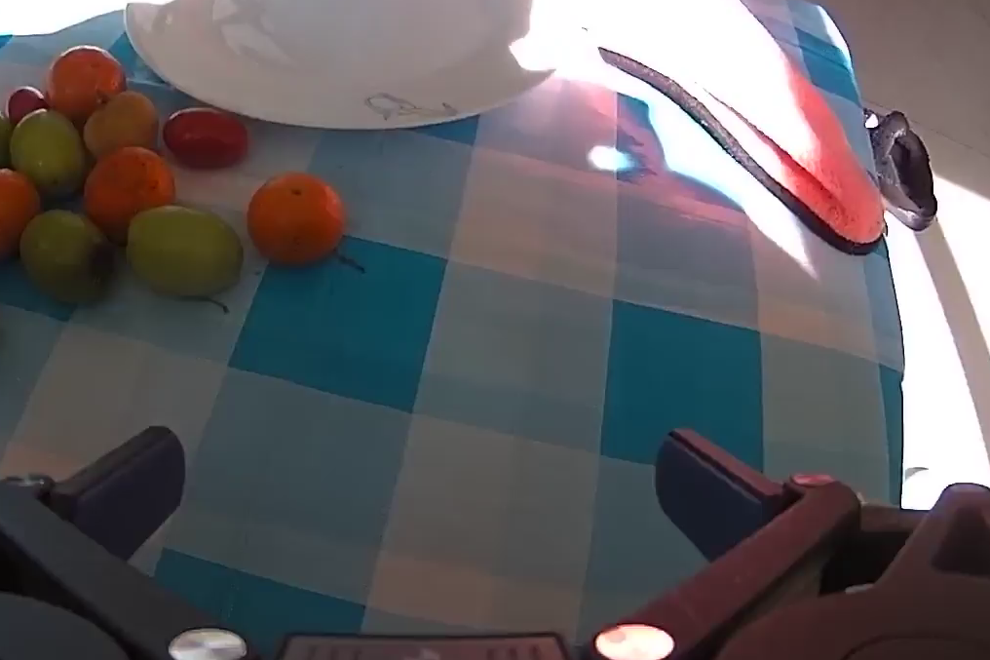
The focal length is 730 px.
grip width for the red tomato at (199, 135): 22 mm
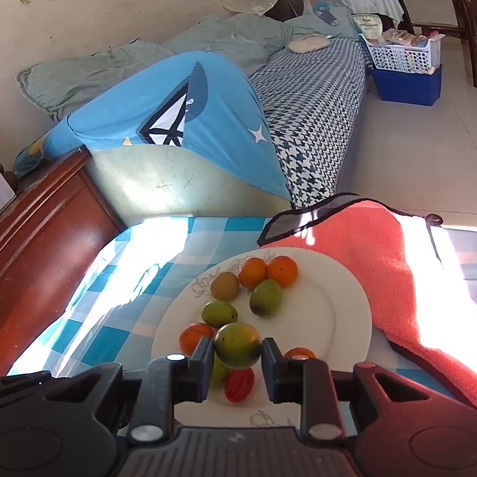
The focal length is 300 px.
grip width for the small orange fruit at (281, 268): 28 mm
